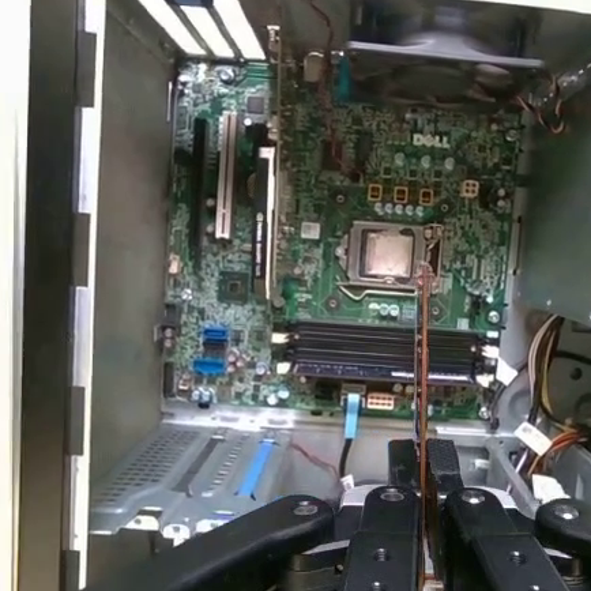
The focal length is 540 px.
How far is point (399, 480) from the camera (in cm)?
13.9
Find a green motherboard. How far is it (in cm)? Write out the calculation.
Position in the image: (390, 189)
Edges: (169, 228), (508, 251)
Span in pixels = sqrt((508 - 169)**2 + (251 - 228)**2) = 340 px
Actual span ~ 24.3 cm
Depth = focal length * actual span / span in pixels = 540 * 24.3 / 340 = 38.6 cm
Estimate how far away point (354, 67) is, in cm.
26.5
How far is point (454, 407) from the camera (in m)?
0.403
